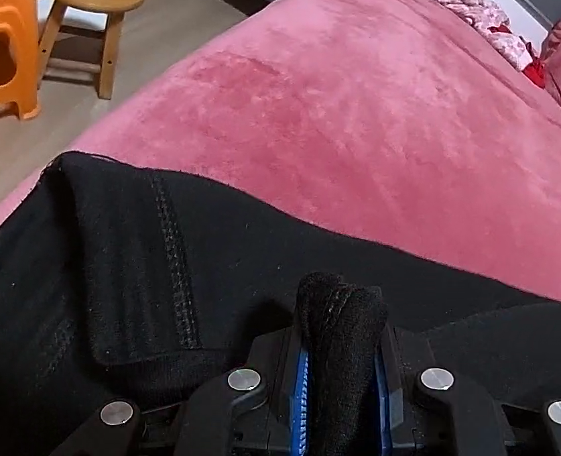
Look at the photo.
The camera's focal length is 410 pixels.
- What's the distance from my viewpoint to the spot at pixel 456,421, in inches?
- approx. 2.6 inches
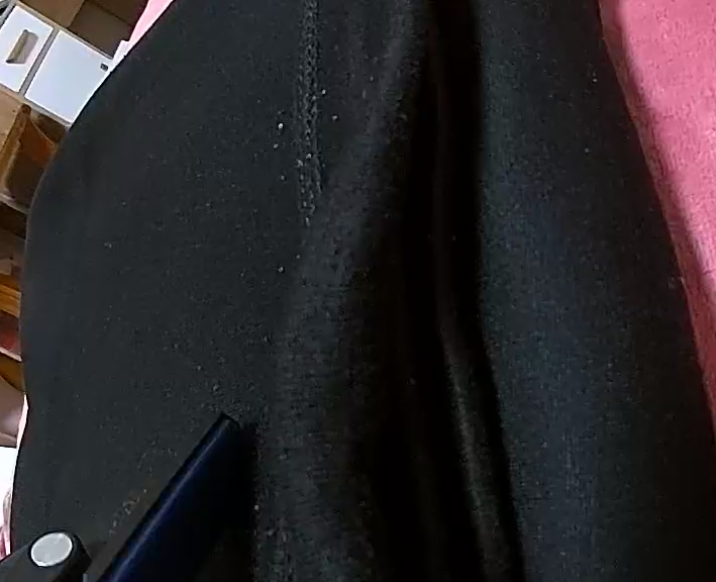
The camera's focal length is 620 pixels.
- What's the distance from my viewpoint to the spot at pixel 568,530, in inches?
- approx. 3.3 inches
